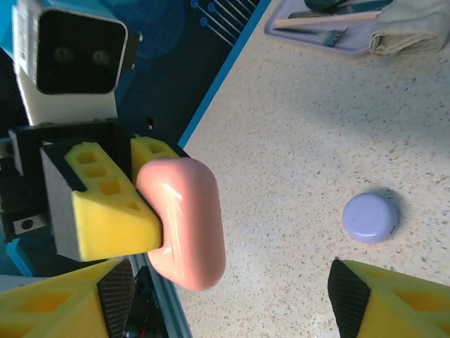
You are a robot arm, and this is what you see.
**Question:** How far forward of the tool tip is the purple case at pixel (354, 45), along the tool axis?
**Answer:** 34.4 centimeters

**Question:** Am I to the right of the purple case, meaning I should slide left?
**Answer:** no

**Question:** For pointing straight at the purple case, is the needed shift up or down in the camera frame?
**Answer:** up

